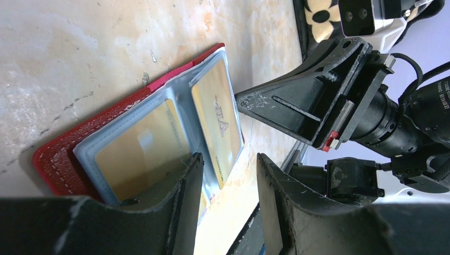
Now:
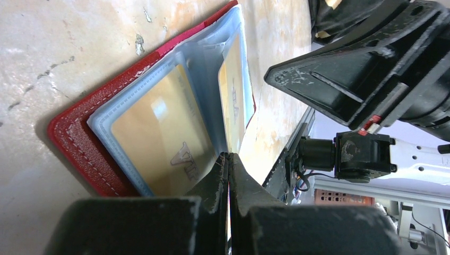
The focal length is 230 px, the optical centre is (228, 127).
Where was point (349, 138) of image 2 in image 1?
[337, 164]
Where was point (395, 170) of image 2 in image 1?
[383, 195]
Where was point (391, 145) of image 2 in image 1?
[377, 170]
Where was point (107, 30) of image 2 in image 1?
[121, 69]
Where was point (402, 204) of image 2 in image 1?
hidden
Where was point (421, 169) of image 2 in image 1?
[410, 193]
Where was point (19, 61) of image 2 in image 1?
[52, 97]
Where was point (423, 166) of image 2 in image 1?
[411, 190]
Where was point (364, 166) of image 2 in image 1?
[352, 190]
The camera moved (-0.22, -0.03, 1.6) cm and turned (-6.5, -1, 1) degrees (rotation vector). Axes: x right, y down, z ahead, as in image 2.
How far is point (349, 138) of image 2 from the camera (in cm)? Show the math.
Same point in image 1: (337, 164)
Lens distortion: small
Corrected for the turn = (337, 164) rotated by (6.5, 1, -1) degrees = (341, 136)
Disparity in x = 341 - 349 = -8 px, too small to triangulate
Depth ~ 39.9 cm
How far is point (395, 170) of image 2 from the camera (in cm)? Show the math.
Same point in image 1: (383, 195)
Lens distortion: small
Corrected for the turn = (383, 195) rotated by (6.5, 1, -1) degrees = (386, 165)
Disparity in x = 386 - 395 = -9 px, too small to triangulate
Depth ~ 36.3 cm
